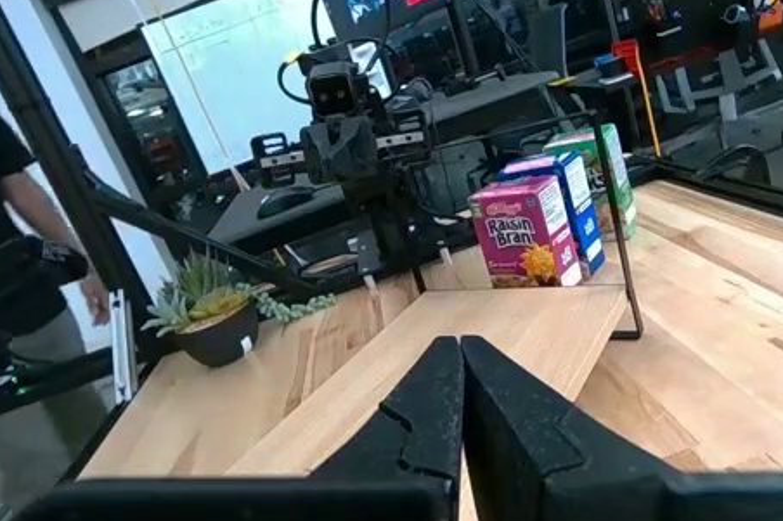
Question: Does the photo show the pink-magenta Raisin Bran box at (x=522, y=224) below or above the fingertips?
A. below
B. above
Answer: B. above

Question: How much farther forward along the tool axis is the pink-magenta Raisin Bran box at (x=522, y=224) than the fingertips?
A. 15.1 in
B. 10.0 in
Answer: A. 15.1 in

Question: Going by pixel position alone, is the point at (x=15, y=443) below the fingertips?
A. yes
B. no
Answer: A. yes

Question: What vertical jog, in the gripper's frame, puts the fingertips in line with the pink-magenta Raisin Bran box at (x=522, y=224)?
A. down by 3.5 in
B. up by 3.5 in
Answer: A. down by 3.5 in

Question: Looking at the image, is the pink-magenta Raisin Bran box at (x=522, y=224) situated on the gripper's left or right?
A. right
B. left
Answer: A. right

